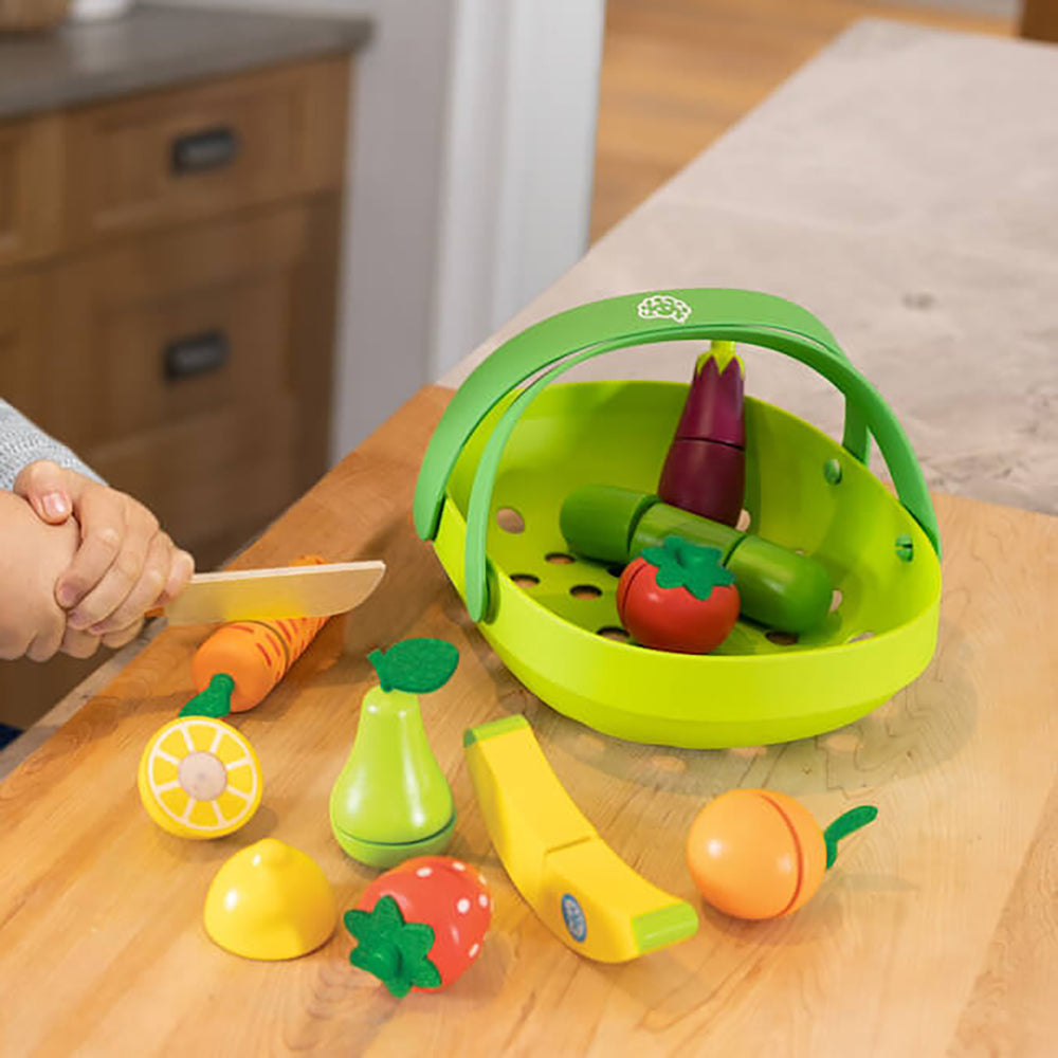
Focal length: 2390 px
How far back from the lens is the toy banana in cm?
About 98.5 cm.

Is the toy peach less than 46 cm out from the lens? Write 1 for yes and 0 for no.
0

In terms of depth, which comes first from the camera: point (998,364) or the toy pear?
The toy pear.

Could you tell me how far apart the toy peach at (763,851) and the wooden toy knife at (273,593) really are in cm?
About 27.7 cm.

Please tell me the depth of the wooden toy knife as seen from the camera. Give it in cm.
About 112.6 cm.

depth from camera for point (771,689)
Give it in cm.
About 105.2 cm.

